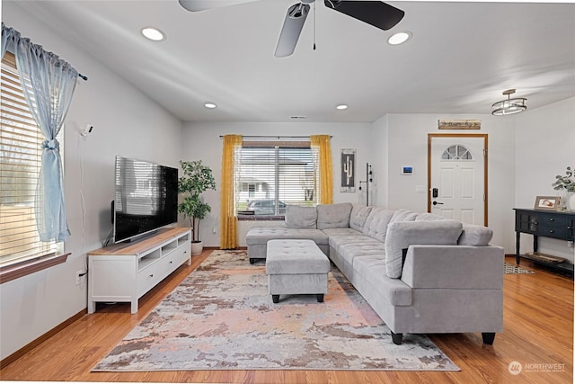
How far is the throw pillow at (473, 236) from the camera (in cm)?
221.1
